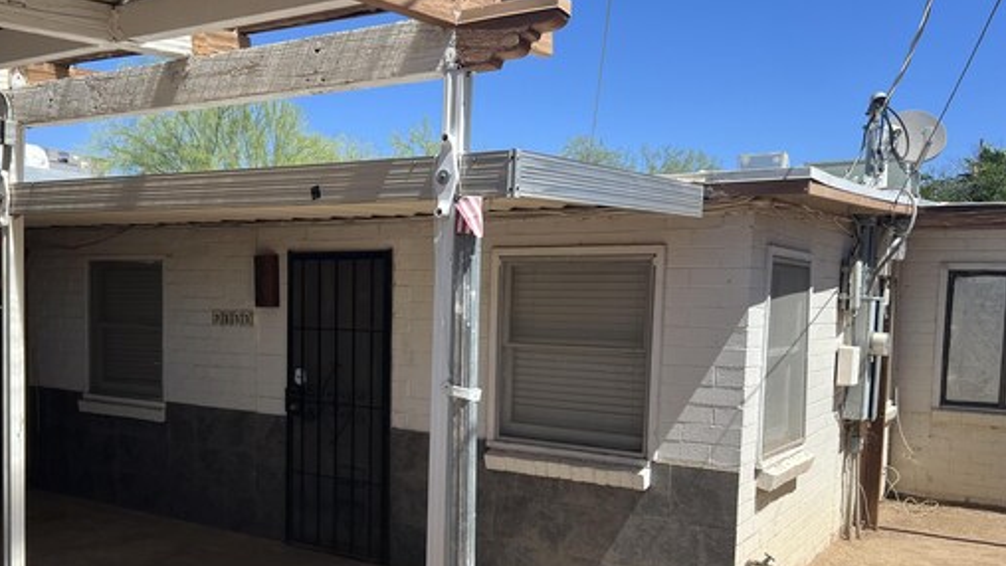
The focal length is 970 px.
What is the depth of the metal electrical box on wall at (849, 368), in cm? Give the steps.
Endpoints: (848, 344), (847, 387)
True size ≈ 32.9 cm
Size in the image = √((848 - 847)² + (387 - 344)²) = 43 px
Distance from the camera = focal length × true size / size in the image = 970 × 32.9 / 43 = 742.2 cm
